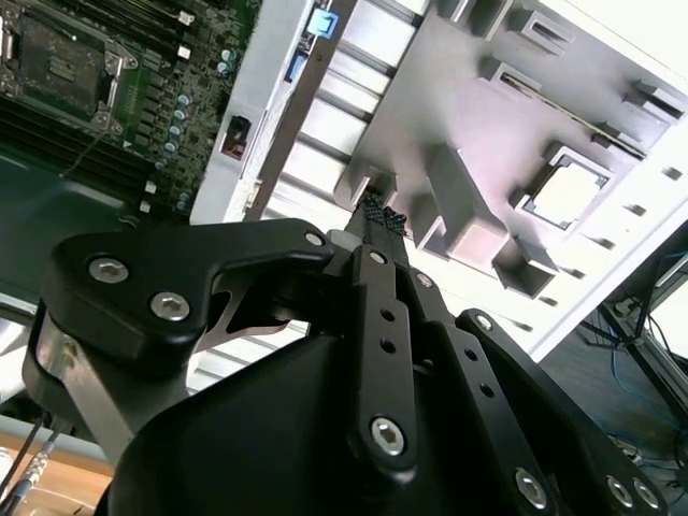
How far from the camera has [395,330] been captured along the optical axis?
0.295ft

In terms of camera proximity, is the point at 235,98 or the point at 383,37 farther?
the point at 383,37

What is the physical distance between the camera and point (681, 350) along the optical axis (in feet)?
4.621

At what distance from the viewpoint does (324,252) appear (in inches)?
4.38

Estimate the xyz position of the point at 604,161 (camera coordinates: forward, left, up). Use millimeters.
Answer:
(357, -222, 79)

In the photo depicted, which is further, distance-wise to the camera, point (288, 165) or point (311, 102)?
point (288, 165)

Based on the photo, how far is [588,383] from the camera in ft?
5.392

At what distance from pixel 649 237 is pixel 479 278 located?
0.161m

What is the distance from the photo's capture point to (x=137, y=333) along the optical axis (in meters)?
0.066

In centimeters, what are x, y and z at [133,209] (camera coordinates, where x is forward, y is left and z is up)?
(37.3, 18.3, 4.1)

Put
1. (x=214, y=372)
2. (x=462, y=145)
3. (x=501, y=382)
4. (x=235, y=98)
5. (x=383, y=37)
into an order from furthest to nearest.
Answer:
(x=214, y=372) > (x=462, y=145) > (x=383, y=37) > (x=235, y=98) > (x=501, y=382)

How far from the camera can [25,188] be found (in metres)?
0.337

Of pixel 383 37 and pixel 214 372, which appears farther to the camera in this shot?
pixel 214 372

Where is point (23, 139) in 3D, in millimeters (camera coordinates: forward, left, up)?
(349, 264, 97)

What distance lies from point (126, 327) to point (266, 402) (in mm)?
25

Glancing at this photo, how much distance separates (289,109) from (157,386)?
0.973 feet

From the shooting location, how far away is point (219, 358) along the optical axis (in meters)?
0.491

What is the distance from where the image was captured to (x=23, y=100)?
0.332 meters

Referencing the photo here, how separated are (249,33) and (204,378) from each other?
0.382 meters

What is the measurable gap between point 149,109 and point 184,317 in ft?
1.027

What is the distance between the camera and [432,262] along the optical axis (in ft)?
1.395

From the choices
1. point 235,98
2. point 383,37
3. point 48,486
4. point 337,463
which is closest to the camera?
point 337,463

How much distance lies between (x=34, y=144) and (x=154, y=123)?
4.23 inches
